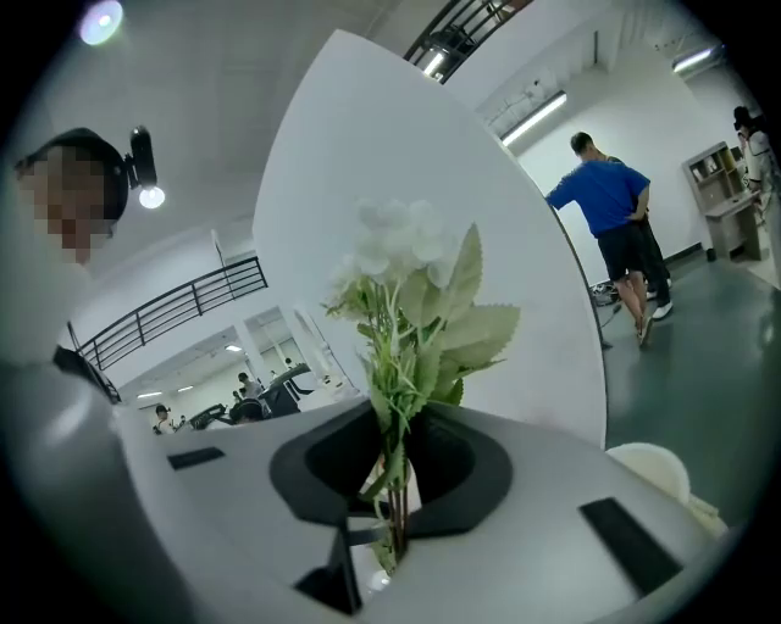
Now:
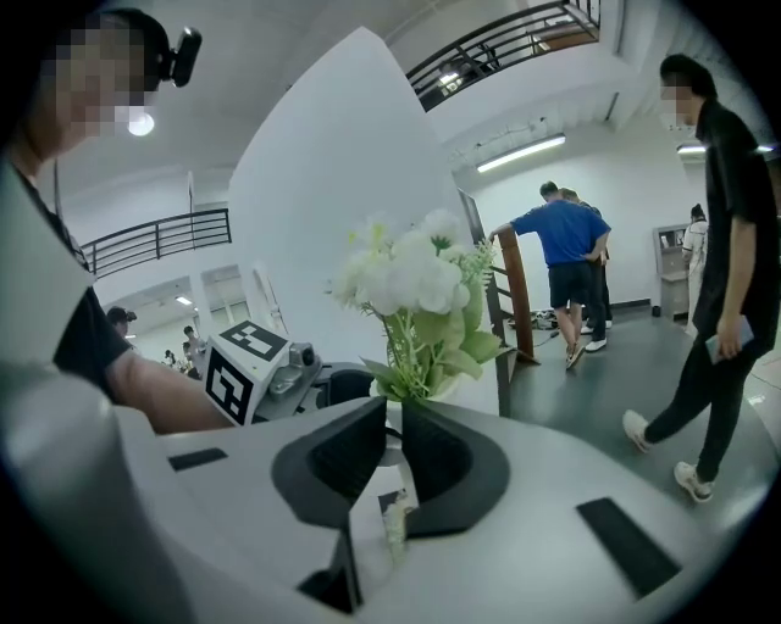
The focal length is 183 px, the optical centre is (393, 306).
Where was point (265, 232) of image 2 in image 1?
[298, 270]
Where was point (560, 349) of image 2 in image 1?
[628, 324]
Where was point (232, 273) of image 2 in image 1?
[275, 315]
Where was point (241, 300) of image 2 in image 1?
[288, 337]
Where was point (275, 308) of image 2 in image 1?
[324, 346]
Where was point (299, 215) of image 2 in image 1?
[332, 242]
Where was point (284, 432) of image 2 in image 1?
on the gripper
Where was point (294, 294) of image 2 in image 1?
[343, 328]
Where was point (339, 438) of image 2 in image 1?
on the gripper
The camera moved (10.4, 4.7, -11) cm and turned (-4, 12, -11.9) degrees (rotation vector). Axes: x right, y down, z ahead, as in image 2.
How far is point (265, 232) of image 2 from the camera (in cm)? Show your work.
In image 1: (298, 270)
Lens distortion: too large to triangulate
Estimated depth ≈ 110.7 cm
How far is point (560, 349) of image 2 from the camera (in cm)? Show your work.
In image 1: (628, 324)
Lens distortion: too large to triangulate
Estimated depth ≈ 161.6 cm
